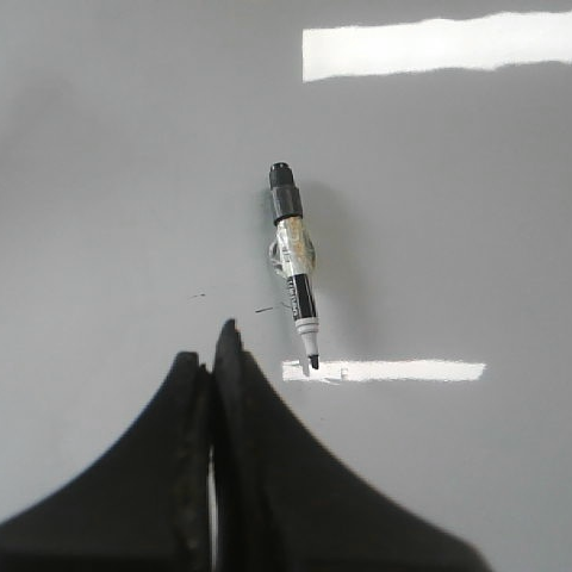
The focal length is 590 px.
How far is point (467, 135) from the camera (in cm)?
41.3
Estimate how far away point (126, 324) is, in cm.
38.4
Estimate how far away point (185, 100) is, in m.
0.425
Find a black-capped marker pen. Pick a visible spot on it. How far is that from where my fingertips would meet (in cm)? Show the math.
Where the fingertips would meet: at (214, 429), depth ≈ 11.6 cm
Black-capped marker pen: at (293, 250), depth ≈ 36.8 cm
Ahead = object depth - fingertip depth = 36.8 - 11.6 = 25.2 cm
Right of the fingertips ≈ 4.9 cm
Down from the fingertips ≈ -4.0 cm
Total distance = √(ahead² + right² + down²) = √(25.2² + 4.9² + (-4.0)²) = 26.0 cm
